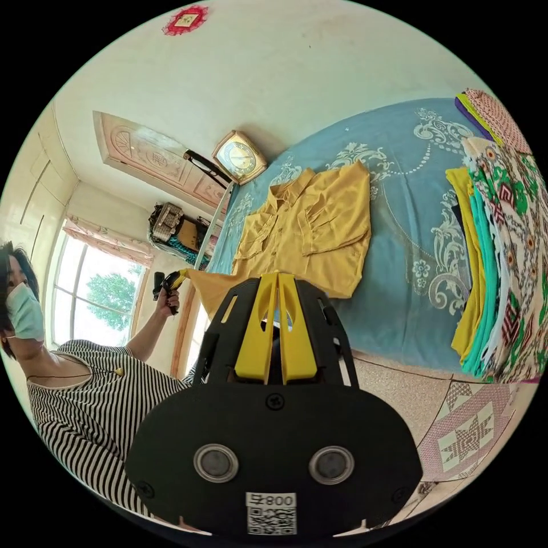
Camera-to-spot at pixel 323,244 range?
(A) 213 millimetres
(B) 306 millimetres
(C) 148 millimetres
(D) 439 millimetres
(D)

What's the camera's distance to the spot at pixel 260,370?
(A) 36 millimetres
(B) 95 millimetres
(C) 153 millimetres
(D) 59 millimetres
(D)

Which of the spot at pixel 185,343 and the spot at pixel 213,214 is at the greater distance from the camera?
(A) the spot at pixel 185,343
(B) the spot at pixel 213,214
(A)

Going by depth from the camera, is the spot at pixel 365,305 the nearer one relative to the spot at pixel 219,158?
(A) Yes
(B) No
(A)

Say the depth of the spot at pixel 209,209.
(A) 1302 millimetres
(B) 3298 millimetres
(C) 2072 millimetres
(C)

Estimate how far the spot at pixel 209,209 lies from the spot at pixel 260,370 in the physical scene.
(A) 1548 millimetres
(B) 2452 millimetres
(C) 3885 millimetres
(B)

